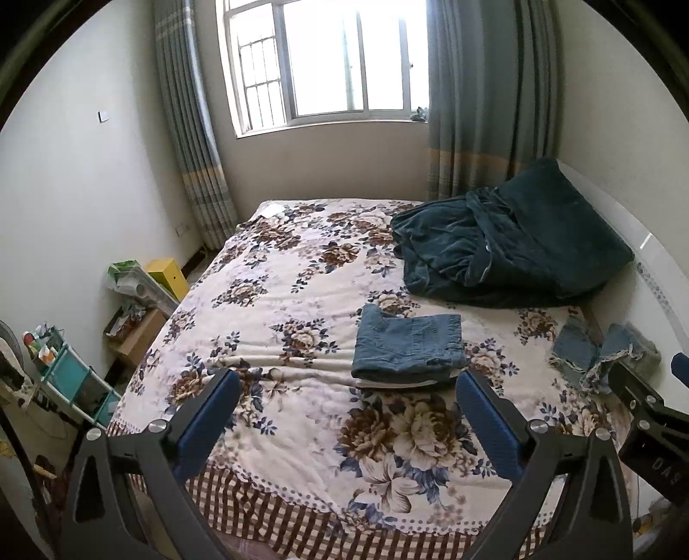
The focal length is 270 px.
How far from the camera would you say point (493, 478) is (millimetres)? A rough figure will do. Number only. 442
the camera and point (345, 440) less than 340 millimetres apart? no
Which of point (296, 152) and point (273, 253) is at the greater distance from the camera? point (296, 152)
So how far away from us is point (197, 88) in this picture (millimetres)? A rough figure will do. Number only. 1188
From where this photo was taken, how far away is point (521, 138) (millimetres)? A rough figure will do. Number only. 1106
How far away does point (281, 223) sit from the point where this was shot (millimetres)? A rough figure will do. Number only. 1394
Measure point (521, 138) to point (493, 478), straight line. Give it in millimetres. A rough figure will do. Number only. 1662
